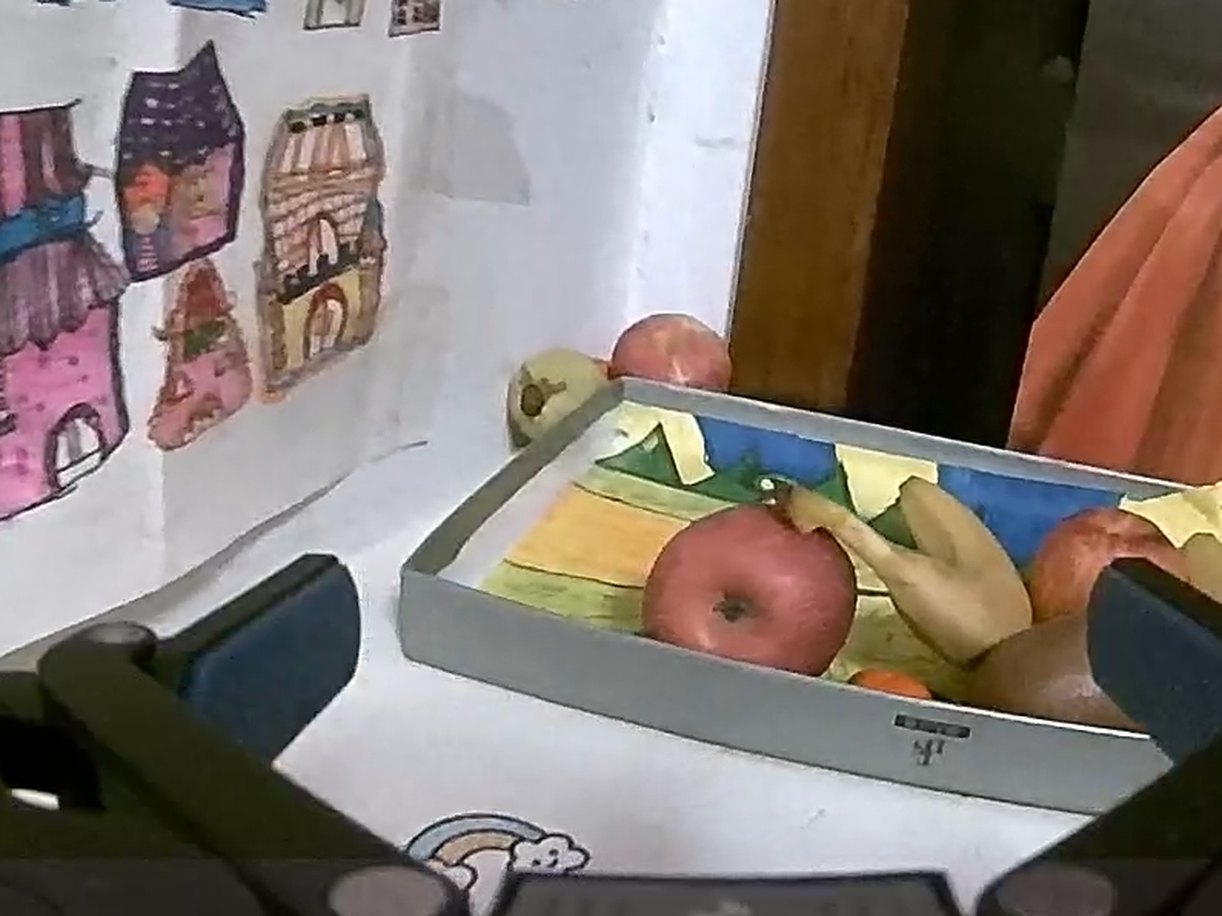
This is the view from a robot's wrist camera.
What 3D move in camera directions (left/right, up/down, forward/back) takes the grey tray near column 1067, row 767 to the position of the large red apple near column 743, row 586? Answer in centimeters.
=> 10.3 centimetres to the left, 5.7 centimetres up and 2.8 centimetres forward.
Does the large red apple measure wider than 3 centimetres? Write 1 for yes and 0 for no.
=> 1
